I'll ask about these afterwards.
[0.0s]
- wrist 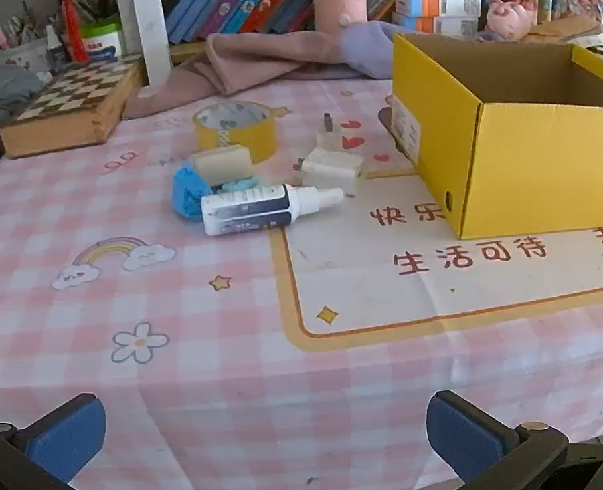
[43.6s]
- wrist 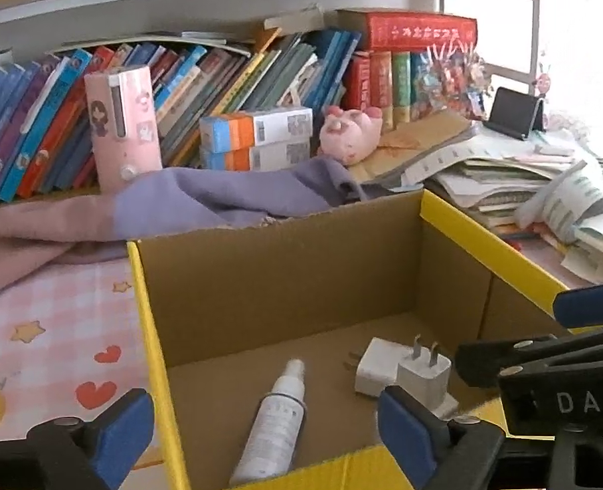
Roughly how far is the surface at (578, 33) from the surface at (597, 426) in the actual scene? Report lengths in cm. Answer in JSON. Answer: {"value_cm": 133.9}
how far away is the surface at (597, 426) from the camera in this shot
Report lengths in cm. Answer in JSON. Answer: {"value_cm": 10.3}
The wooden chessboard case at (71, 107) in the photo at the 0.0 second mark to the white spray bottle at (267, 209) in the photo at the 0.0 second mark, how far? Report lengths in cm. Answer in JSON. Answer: {"value_cm": 35.2}
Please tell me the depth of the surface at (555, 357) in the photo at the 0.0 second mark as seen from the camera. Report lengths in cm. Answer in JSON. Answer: {"value_cm": 31.6}
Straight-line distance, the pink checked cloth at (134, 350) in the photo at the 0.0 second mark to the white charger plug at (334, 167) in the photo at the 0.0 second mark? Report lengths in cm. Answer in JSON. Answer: {"value_cm": 24.0}
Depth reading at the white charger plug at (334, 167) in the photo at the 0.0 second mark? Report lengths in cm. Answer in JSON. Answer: {"value_cm": 44.8}
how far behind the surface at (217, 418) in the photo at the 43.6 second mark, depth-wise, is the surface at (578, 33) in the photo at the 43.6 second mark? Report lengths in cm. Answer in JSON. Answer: {"value_cm": 74.5}
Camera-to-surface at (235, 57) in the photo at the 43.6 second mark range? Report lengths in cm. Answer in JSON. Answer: {"value_cm": 66.3}
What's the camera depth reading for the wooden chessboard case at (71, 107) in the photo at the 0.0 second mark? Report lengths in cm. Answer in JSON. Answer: {"value_cm": 57.5}
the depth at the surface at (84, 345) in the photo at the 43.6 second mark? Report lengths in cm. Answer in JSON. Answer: {"value_cm": 41.5}
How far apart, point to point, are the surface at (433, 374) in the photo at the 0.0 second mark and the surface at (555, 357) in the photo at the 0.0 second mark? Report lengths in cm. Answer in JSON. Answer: {"value_cm": 9.6}
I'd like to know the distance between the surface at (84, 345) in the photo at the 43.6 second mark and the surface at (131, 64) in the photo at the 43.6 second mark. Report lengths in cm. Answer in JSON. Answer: {"value_cm": 39.0}
